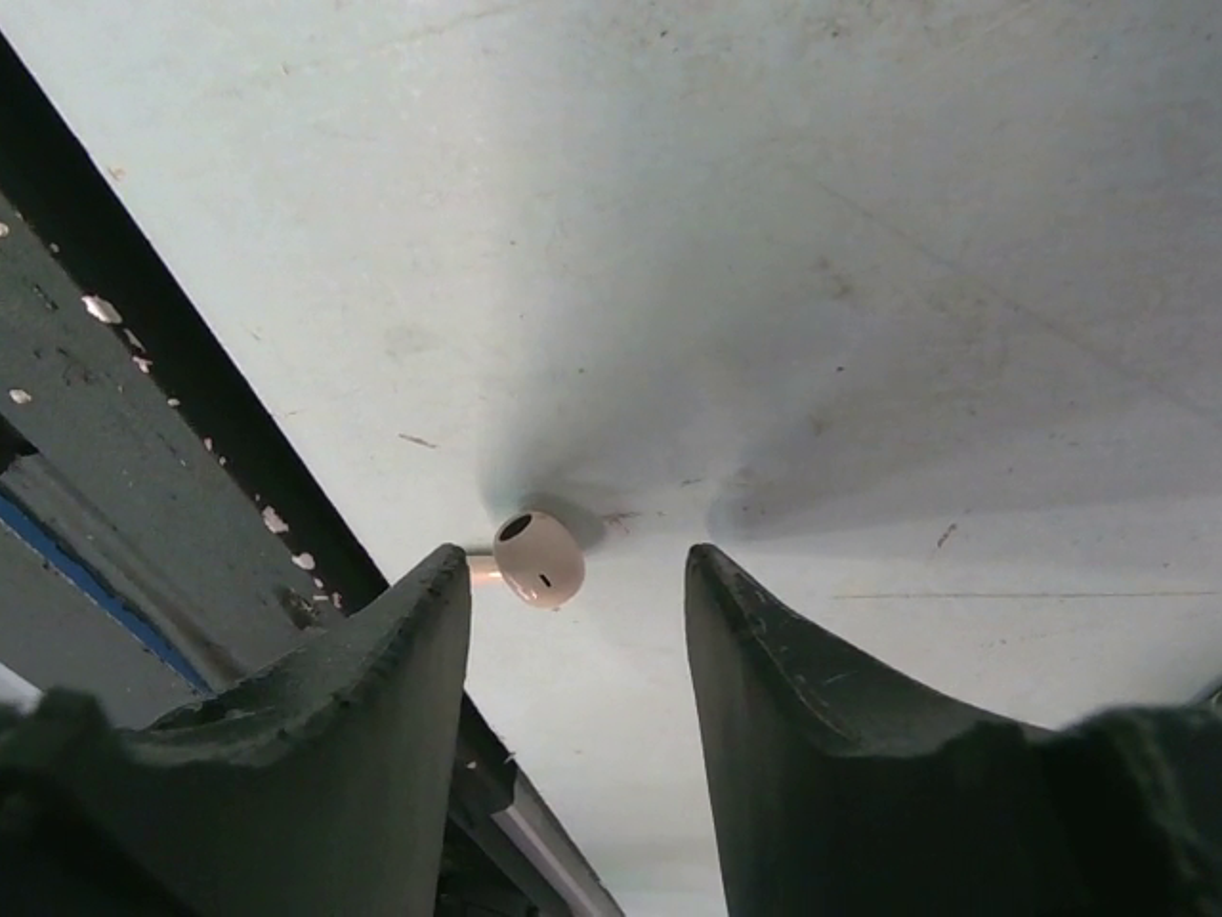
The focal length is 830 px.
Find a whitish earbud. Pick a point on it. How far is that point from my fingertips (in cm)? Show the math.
Where the fingertips would meet: pixel (573, 558), depth ~ 14.9 cm
Whitish earbud: pixel (533, 562), depth ~ 15.5 cm
Forward = object depth - fingertip depth = 15.5 - 14.9 = 0.6 cm
Right of the fingertips ~ -0.8 cm
Down from the fingertips ~ 0.2 cm
Straight-line distance = sqrt(forward**2 + right**2 + down**2) = sqrt(0.6**2 + (-0.8)**2 + 0.2**2) = 1.0 cm
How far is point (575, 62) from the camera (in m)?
0.095
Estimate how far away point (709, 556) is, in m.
0.132
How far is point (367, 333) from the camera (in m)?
0.130
